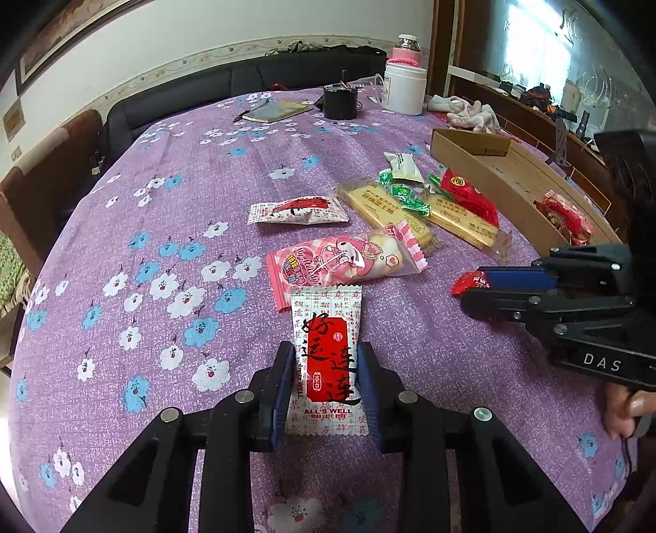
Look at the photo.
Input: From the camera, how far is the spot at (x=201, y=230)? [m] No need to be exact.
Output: Around 0.19 m
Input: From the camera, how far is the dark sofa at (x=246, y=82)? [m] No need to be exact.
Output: Around 0.98 m
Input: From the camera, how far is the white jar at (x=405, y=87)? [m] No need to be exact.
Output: Around 0.35 m
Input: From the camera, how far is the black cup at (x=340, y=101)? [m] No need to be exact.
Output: Around 0.33 m
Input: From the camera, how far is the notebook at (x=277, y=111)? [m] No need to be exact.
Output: Around 0.37 m
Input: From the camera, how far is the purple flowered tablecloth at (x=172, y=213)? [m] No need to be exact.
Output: Around 0.20 m
